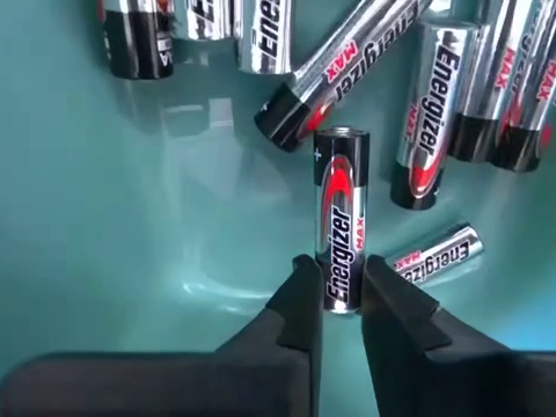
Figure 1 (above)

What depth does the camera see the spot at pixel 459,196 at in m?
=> 0.119 meters.
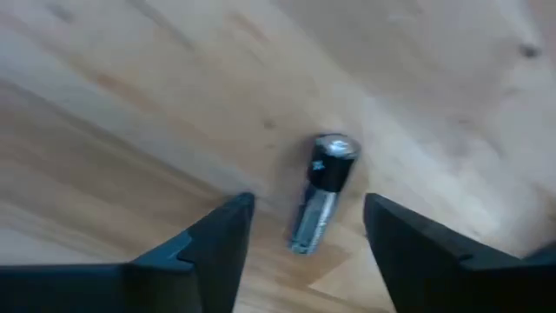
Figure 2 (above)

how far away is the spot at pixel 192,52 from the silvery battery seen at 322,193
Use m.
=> They're about 0.058 meters apart.
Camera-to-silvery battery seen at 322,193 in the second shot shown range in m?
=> Looks like 0.095 meters.
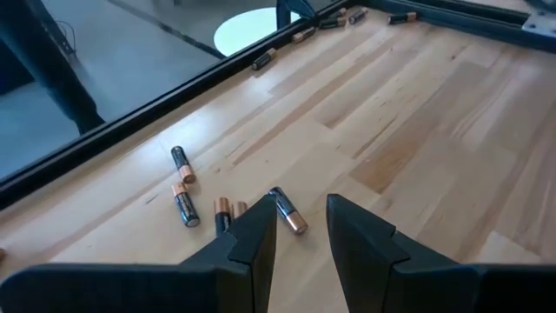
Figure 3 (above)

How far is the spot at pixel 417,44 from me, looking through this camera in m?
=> Its depth is about 0.446 meters.
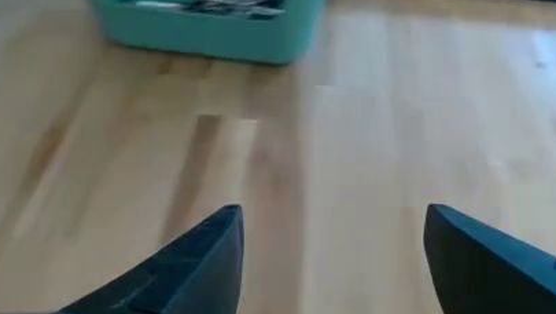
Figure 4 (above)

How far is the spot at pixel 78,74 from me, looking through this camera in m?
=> It's about 0.360 meters away.
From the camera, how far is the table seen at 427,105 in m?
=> About 0.355 meters.
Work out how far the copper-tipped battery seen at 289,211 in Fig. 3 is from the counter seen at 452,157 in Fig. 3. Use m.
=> It comes to 0.183 meters.
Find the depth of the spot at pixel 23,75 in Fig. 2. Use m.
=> Around 0.069 meters.
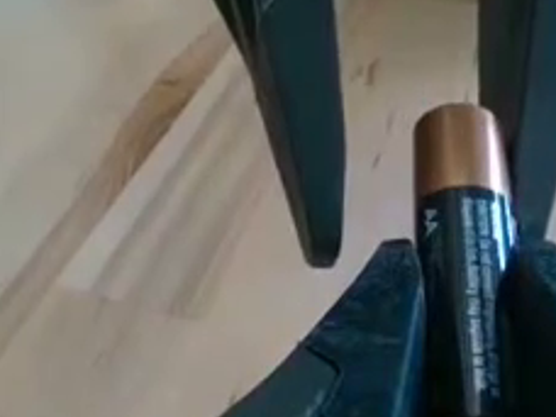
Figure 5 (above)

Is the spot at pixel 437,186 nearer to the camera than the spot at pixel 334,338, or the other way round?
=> Looks like the spot at pixel 334,338.
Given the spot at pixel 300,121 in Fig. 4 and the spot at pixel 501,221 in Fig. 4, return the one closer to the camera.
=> The spot at pixel 501,221 in Fig. 4 is closer to the camera.
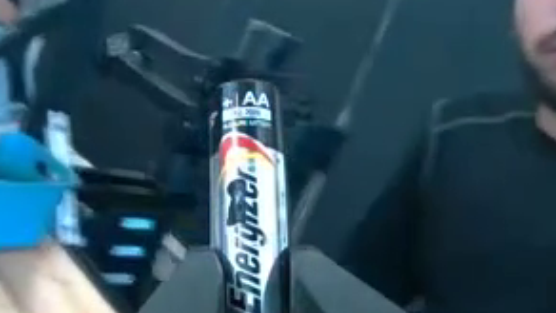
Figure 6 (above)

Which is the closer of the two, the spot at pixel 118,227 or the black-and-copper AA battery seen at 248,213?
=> The black-and-copper AA battery seen at 248,213 is nearer.
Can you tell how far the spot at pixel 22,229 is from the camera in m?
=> The spot at pixel 22,229 sits about 0.565 meters away.
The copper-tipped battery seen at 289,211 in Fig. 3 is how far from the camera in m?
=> Depth: 0.250 meters.
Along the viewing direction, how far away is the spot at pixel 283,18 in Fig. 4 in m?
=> Approximately 0.331 meters.
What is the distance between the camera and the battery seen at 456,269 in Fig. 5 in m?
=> I'd say 0.098 meters.
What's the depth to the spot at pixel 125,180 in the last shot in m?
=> Close to 0.840 meters.
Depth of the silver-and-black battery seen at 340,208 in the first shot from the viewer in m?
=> Depth: 0.095 meters.
